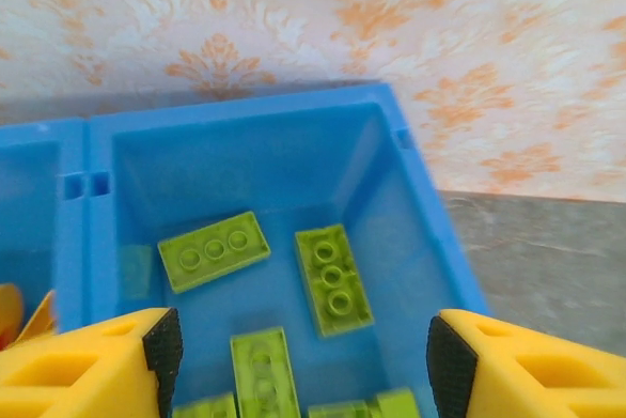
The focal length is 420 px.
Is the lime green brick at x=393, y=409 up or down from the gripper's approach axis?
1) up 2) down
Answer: 2)
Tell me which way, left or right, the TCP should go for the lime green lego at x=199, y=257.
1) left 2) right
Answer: 1)
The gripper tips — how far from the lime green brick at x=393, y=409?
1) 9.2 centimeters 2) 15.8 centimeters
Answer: 2)
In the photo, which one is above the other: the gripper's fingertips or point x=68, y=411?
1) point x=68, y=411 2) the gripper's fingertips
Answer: 2)
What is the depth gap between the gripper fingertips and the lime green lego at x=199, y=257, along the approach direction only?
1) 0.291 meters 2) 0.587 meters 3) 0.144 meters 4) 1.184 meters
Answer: 3)
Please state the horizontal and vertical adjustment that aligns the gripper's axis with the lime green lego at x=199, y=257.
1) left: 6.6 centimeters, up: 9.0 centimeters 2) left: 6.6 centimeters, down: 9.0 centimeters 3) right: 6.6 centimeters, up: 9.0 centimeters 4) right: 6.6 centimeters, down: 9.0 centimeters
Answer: 2)
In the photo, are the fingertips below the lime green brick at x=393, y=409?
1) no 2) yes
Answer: 1)
